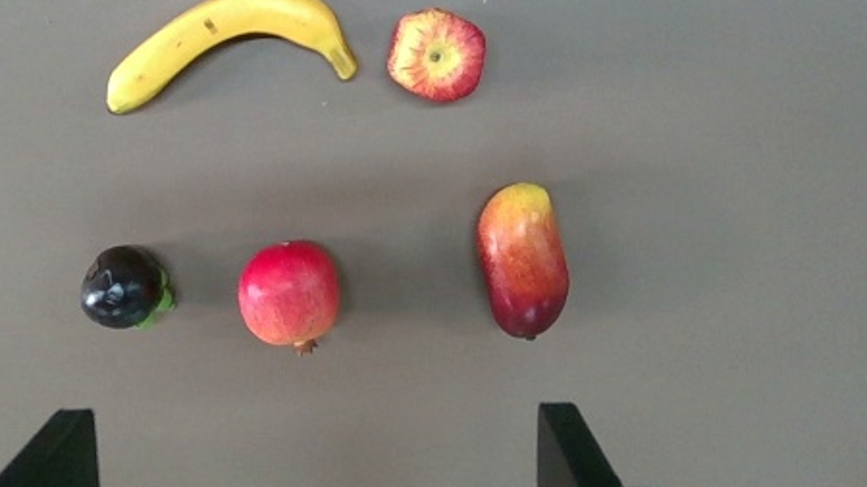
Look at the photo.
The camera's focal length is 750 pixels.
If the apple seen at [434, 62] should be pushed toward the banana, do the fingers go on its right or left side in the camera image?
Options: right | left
right

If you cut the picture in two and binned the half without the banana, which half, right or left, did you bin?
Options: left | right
right

